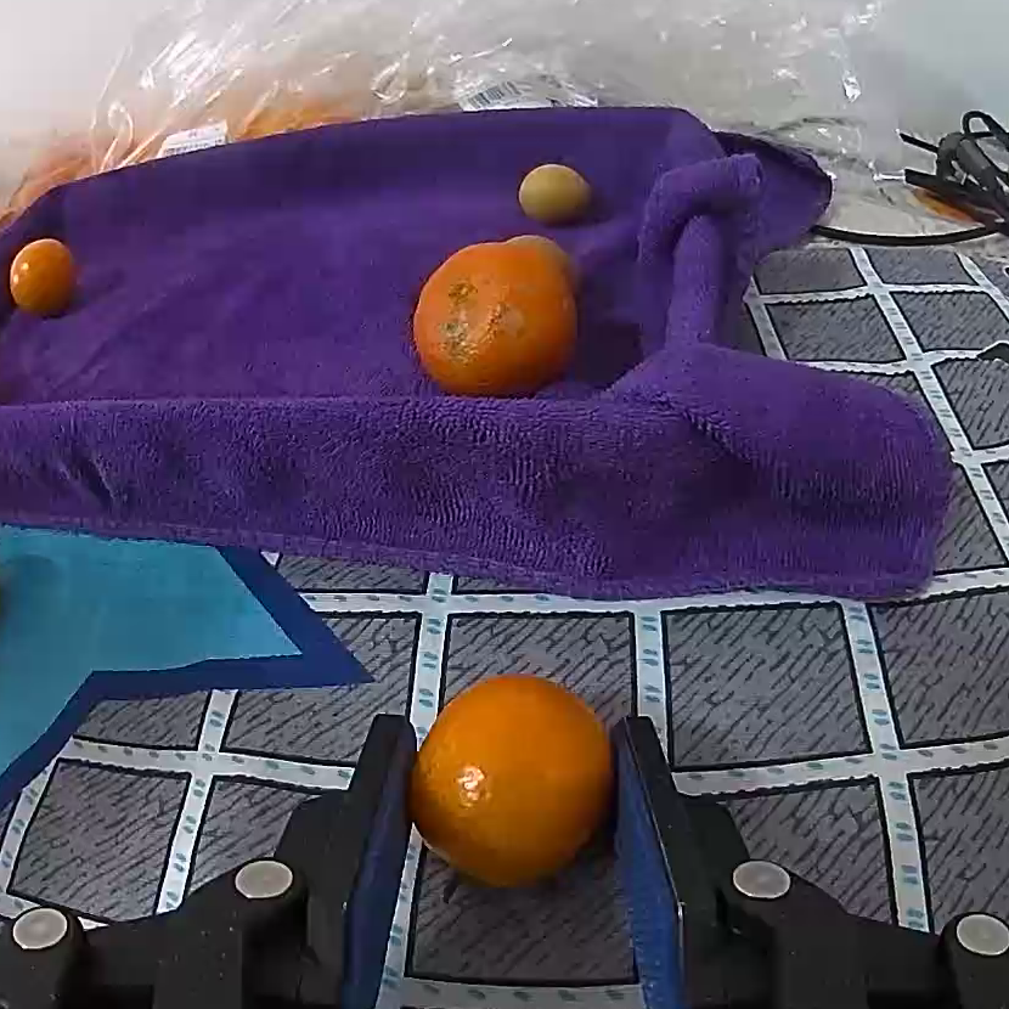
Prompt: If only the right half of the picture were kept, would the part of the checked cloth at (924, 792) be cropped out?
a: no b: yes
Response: a

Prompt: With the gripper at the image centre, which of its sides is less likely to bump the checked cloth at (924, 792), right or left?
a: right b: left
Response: b

